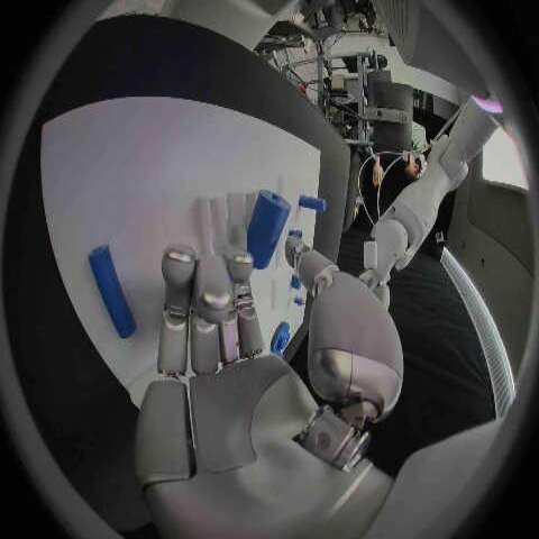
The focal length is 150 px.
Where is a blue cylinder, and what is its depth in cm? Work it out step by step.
Location: (270, 213)
Opposite edges: (249, 225), (279, 234)
Apparent span = sqrt((279 - 249)^2 + (234 - 225)^2) = 31 px
Physical span: about 2.9 cm
Distance from the camera = focal length * physical span / apparent span = 150 * 2.9 / 31 = 14.0 cm
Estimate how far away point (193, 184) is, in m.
0.107
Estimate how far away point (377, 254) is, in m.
0.311
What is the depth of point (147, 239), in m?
0.089
